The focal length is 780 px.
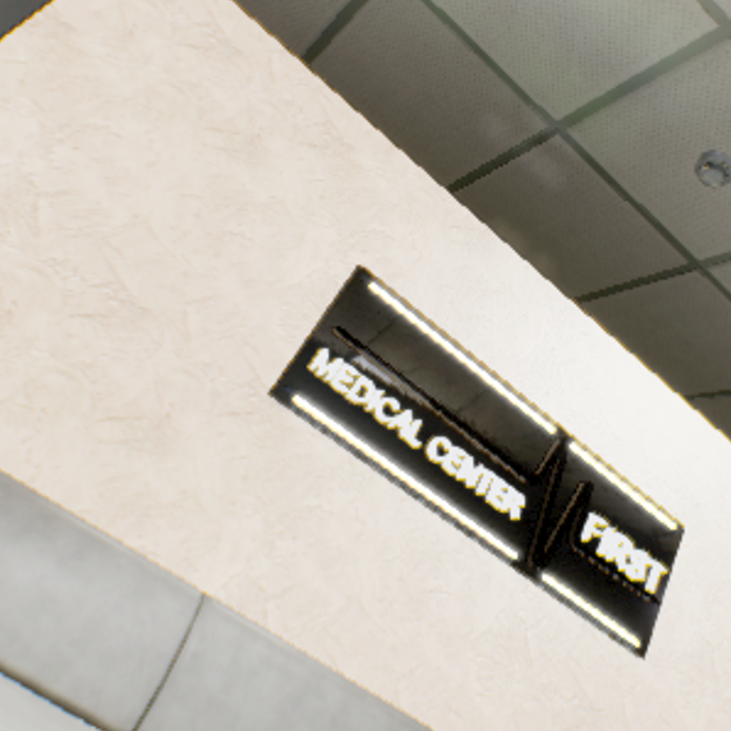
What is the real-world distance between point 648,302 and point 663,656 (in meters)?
1.94

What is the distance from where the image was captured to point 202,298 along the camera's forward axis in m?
3.64

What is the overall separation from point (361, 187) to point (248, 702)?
88.3 inches

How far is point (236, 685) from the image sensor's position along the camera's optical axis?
3.31 metres

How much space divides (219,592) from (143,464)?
23.5 inches

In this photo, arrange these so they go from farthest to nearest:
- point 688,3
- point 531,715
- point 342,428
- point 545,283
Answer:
point 545,283
point 531,715
point 342,428
point 688,3

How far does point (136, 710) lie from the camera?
10.3ft

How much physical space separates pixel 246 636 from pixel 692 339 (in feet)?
8.48

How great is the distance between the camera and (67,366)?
3407 millimetres

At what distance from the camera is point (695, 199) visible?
3.22m

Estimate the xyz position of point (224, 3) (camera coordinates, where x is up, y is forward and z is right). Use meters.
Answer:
(1.79, 3.80, -0.69)

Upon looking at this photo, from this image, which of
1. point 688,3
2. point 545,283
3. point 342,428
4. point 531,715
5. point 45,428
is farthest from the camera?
point 545,283

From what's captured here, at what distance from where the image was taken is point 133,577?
3262mm

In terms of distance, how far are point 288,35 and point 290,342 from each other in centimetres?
150

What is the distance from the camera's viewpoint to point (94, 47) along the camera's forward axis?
354cm

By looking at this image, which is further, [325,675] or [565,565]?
[565,565]

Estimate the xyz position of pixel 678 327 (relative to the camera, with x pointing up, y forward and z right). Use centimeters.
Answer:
(20, 412, 172)

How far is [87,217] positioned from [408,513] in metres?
1.94

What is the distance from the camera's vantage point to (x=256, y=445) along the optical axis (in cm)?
368

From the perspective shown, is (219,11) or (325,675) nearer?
(325,675)

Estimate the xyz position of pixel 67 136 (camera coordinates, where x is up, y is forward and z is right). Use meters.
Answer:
(0.99, 3.47, -1.22)

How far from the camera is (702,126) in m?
2.84

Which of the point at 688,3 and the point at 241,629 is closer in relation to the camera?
the point at 688,3
